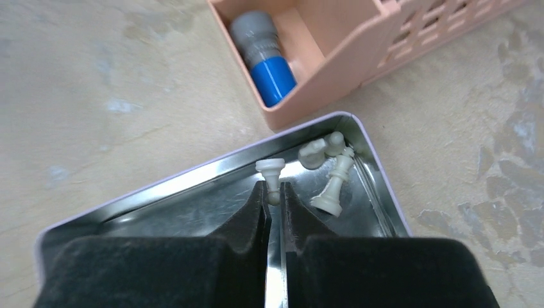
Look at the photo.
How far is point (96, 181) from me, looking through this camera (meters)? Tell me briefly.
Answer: Around 0.205 m.
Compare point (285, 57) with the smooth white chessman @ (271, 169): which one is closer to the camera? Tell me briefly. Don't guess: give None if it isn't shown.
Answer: The nearer one is the smooth white chessman @ (271, 169).
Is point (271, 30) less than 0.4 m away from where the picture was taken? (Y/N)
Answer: Y
